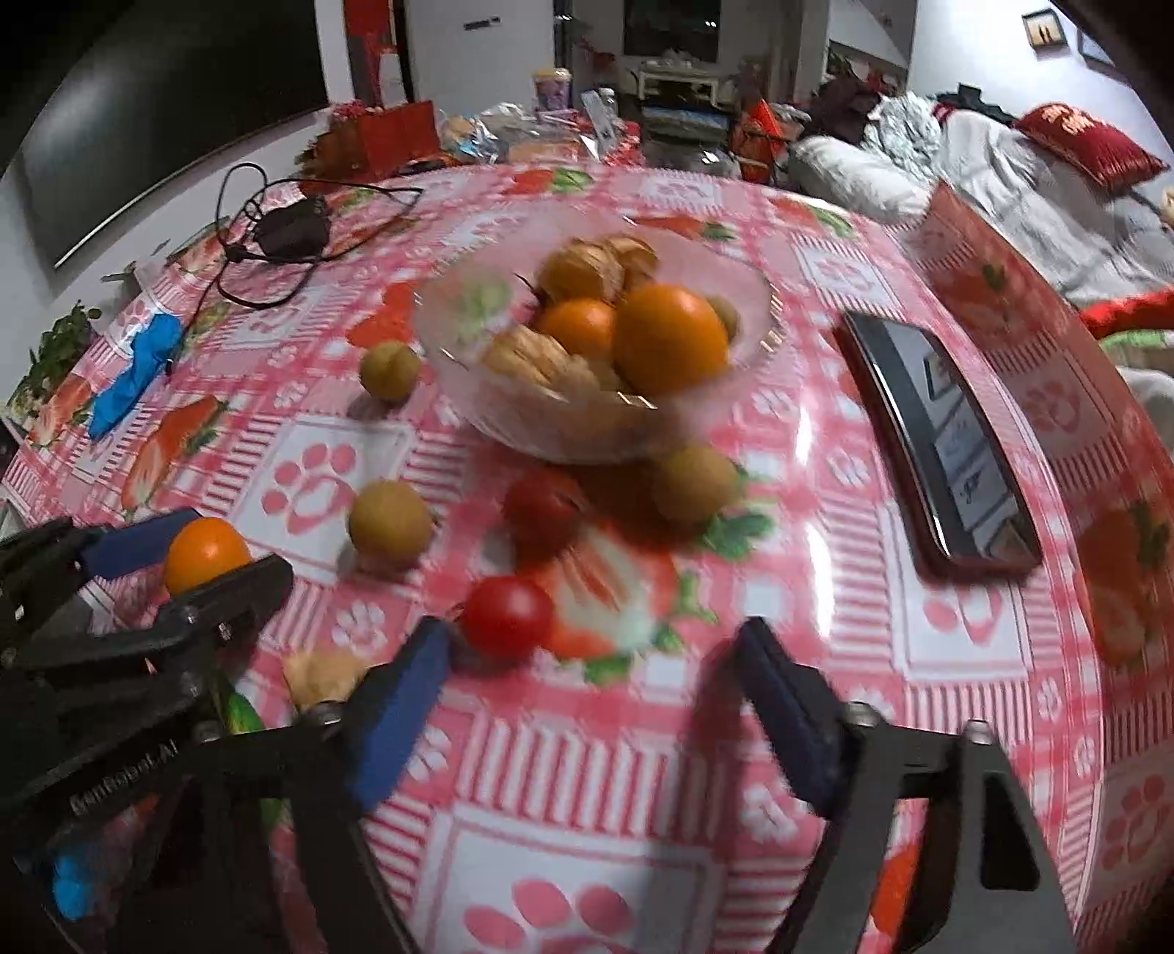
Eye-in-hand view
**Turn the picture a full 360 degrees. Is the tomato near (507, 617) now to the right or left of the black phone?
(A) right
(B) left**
B

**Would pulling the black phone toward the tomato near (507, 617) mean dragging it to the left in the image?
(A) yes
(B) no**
A

